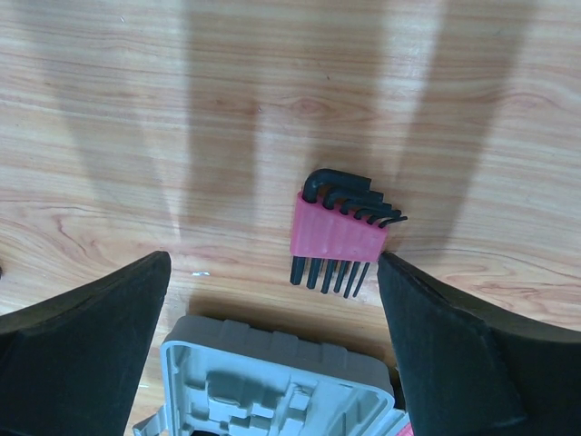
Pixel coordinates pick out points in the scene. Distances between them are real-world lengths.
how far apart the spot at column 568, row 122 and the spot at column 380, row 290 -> The actual distance between the spot at column 568, row 122 and the spot at column 380, row 290 is close to 8.6 centimeters.
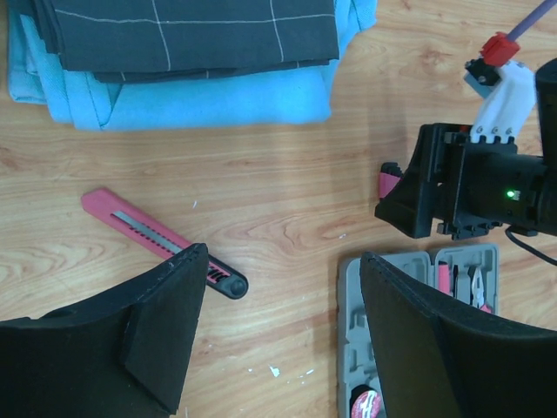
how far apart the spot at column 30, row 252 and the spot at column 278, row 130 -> The actual distance between the spot at column 30, row 252 and the spot at column 278, row 130 is close to 23.8 centimeters.
